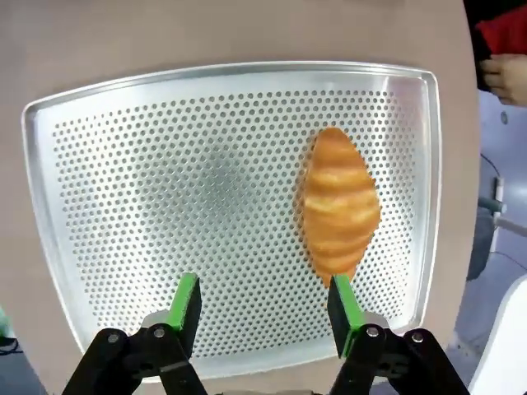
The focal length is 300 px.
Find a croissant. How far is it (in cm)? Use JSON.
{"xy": [341, 202], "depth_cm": 22.9}
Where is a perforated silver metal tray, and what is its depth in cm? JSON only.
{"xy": [165, 174], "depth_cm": 24.3}
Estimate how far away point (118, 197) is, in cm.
24.0
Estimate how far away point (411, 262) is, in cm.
30.7
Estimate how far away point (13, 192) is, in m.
0.222
